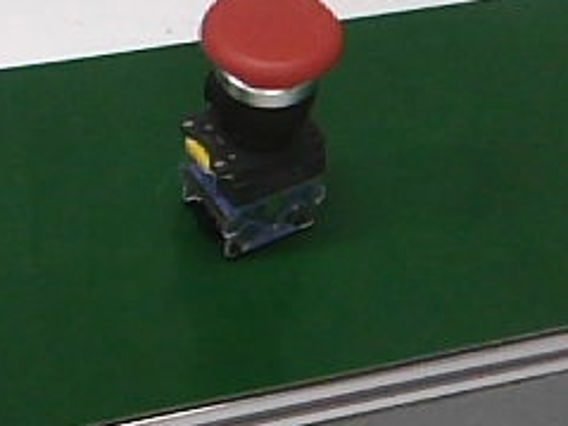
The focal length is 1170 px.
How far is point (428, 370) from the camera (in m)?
0.346
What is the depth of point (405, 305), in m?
0.356
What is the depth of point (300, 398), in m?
0.337
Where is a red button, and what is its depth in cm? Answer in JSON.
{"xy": [264, 34], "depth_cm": 30.8}
